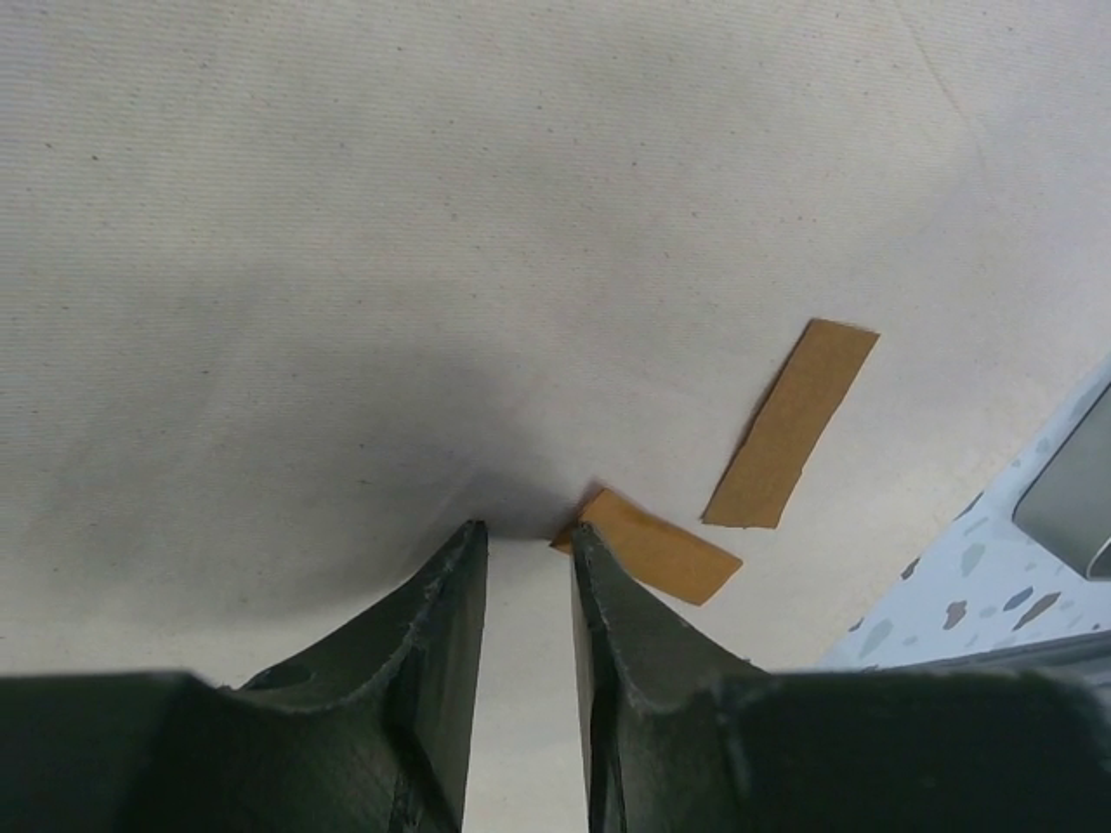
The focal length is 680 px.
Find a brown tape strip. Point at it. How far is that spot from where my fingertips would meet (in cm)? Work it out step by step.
Where the fingertips would meet: at (529, 534), depth ≈ 14.8 cm
Brown tape strip: at (830, 351), depth ≈ 15.8 cm
Forward = object depth - fingertip depth = 15.8 - 14.8 = 1.0 cm
Right of the fingertips ≈ 7.0 cm
Down from the fingertips ≈ -4.1 cm
Straight-line distance = sqrt(forward^2 + right^2 + down^2) = sqrt(1.0^2 + 7.0^2 + (-4.1)^2) = 8.2 cm
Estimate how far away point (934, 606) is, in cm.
26.3
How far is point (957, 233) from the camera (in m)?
0.152
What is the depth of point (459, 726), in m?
0.114
